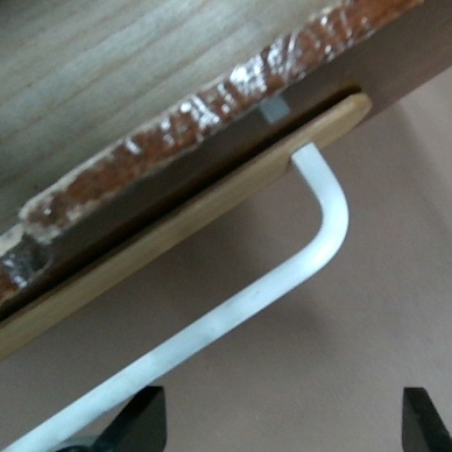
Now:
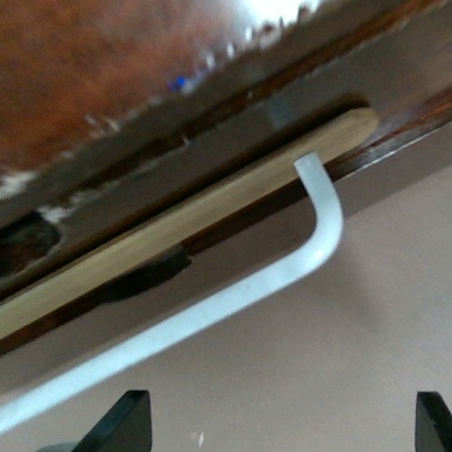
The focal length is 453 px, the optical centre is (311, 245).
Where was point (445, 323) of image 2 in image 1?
[363, 218]
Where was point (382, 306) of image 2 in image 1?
[300, 211]
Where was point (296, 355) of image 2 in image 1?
[219, 272]
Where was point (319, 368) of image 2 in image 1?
[244, 281]
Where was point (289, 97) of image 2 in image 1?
moved
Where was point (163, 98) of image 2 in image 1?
moved
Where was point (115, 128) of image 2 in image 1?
moved
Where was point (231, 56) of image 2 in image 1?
moved
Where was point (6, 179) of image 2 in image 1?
moved
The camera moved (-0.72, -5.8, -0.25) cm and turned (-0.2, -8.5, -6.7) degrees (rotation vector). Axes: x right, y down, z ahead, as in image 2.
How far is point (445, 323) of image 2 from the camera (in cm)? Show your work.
In image 1: (363, 218)
Lens distortion: small
Corrected for the turn = (363, 218) rotated by (0.2, 8.5, 6.7) degrees = (436, 226)
Disparity in y = 226 − 323 = -97 px
Pixels from centre = 226 − 245 = -19 px
Depth = (focal length × move down − pixels from centre × move ahead) ÷ disparity = (453 × (-5.8) − (-19) × (-0.25)) ÷ (-97) = (-2627.4 − 4.75) ÷ (-97) = -2632.15 ÷ (-97) = 27.1 cm
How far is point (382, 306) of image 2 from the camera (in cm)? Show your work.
In image 1: (300, 211)
Lens distortion: small
Corrected for the turn = (300, 211) rotated by (0.2, 8.5, 6.7) degrees = (372, 212)
Disparity in y = 212 − 306 = -94 px
Pixels from centre = 212 − 245 = -33 px
Depth = (focal length × move down − pixels from centre × move ahead) ÷ disparity = (453 × (-5.8) − (-33) × (-0.25)) ÷ (-94) = (-2627.4 − 8.25) ÷ (-94) = -2635.65 ÷ (-94) = 28.0 cm
